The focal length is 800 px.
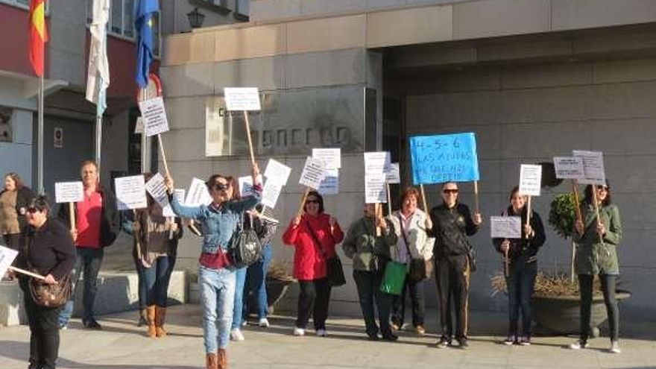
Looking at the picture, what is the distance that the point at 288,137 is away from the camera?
11156 millimetres

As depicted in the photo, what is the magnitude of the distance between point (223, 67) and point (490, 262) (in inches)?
188

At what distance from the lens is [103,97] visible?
40.1 ft

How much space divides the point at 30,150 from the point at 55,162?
2.18 meters

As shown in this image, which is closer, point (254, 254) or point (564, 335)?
point (254, 254)

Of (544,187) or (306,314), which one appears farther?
(544,187)

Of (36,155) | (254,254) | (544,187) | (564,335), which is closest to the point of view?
(254,254)

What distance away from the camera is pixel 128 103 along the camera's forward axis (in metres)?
25.3

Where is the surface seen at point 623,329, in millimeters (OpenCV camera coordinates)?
(3587, 1755, 9750)

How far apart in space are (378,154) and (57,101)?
1635 centimetres

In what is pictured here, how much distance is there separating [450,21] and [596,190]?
2987 mm

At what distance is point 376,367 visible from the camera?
7559 millimetres

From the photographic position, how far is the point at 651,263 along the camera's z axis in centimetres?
1050

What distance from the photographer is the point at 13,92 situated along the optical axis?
20.5 m

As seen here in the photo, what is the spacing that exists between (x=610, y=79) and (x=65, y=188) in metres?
7.13

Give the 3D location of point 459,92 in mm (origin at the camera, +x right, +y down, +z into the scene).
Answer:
(1936, -1349, 11820)

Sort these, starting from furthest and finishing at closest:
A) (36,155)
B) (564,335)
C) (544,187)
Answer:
(36,155)
(544,187)
(564,335)

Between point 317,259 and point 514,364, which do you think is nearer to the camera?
point 514,364

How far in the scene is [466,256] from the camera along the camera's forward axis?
848 centimetres

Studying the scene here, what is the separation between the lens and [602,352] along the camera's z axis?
27.2ft

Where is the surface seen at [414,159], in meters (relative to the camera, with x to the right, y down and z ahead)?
(0.96, -0.28, 8.89)

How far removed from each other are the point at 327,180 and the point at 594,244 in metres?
3.06

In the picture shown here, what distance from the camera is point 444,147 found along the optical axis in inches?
346
